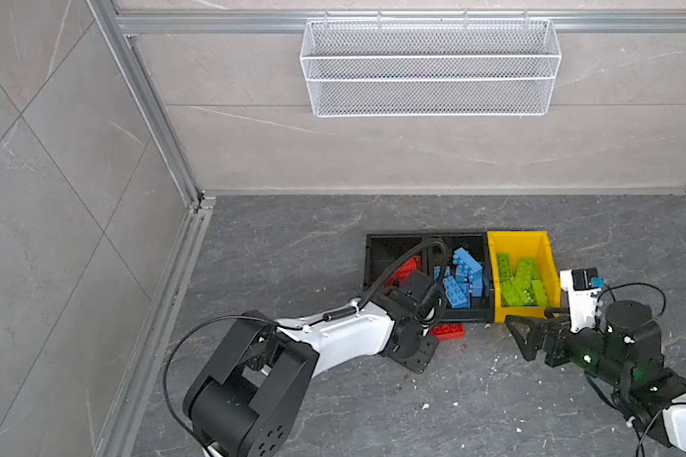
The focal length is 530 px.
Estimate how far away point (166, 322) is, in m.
1.04
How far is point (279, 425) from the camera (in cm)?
51.2
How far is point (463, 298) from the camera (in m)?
1.00
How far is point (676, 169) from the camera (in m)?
1.23
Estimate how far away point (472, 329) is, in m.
1.00
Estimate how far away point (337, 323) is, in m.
0.61
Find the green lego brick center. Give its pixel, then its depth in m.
(516, 291), 1.034 m
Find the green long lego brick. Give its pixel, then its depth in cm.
(526, 269), 105.5 cm
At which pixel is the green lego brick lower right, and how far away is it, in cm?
(540, 292), 101.9 cm
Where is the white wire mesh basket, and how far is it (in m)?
(349, 74), 0.903 m
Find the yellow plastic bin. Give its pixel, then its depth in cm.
(537, 246), 107.3 cm
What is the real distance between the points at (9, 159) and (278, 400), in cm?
54.8
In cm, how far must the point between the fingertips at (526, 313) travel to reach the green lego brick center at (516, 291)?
17.7
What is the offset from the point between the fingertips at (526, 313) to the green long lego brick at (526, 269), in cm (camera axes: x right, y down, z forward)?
3.9, -6.1, 19.6
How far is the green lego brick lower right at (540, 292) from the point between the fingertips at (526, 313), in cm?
17.2
